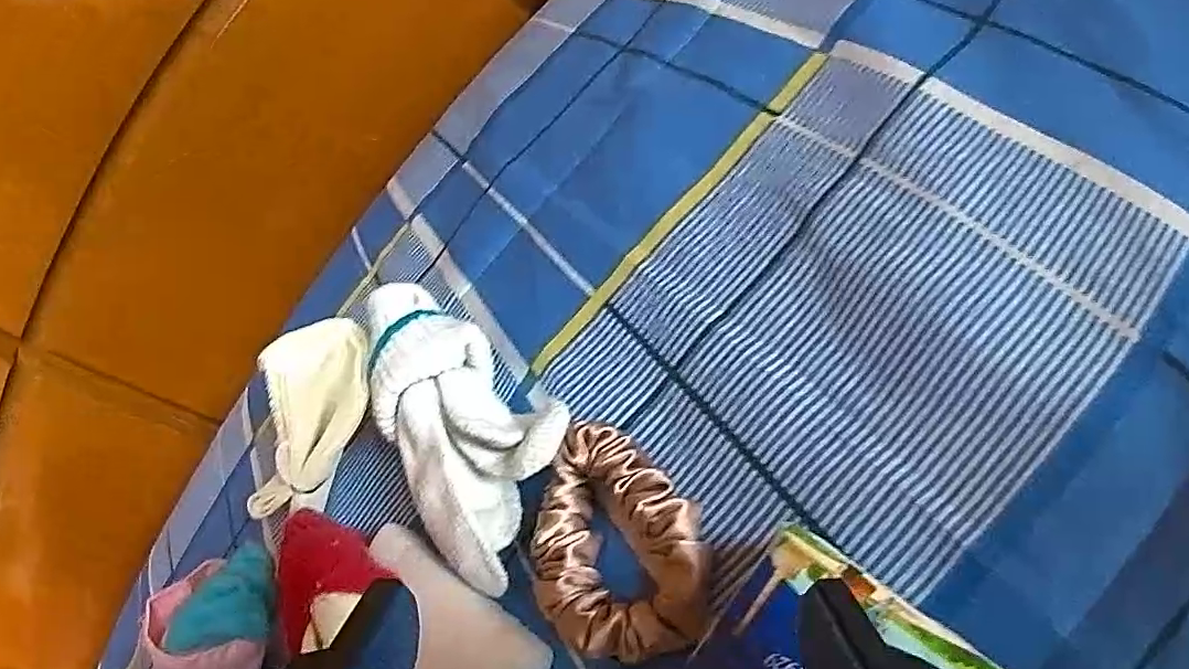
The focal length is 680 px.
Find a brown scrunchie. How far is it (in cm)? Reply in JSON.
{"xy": [661, 527], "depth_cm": 17.9}
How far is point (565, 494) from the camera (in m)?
0.201
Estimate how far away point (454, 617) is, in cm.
20.4
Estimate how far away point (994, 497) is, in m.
0.139
